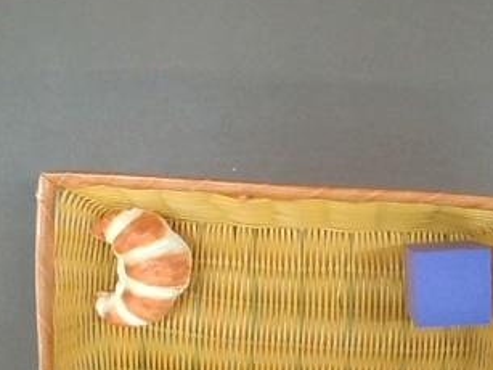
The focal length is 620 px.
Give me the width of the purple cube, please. 0.066 meters
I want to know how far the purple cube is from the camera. 0.484 meters
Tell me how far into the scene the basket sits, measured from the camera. 0.552 meters
